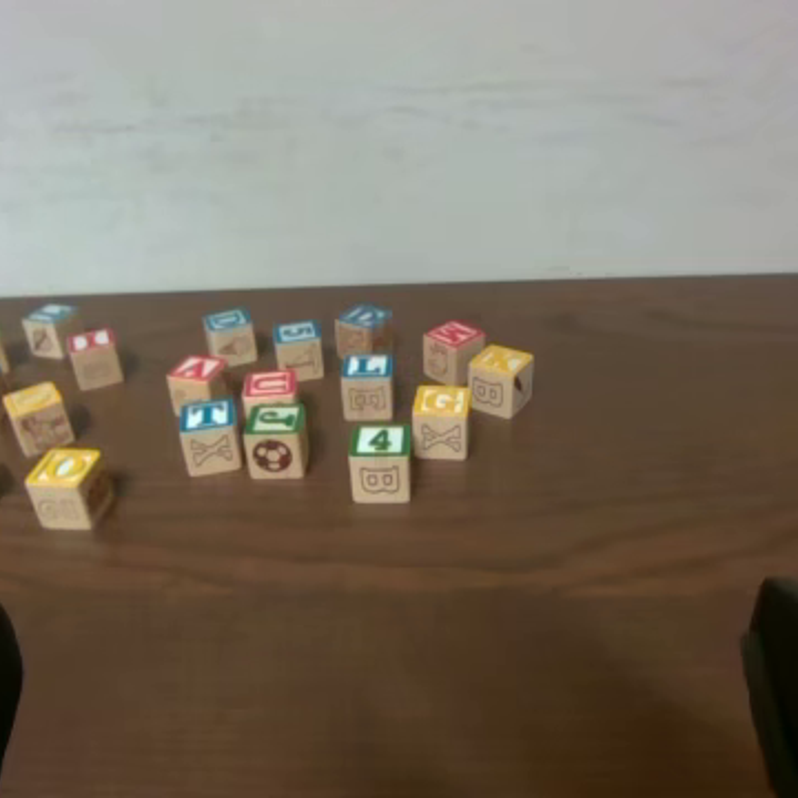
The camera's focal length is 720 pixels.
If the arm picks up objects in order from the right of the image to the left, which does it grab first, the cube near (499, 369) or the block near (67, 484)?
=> the cube
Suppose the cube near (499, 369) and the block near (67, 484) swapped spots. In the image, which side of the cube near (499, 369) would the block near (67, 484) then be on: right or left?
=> right
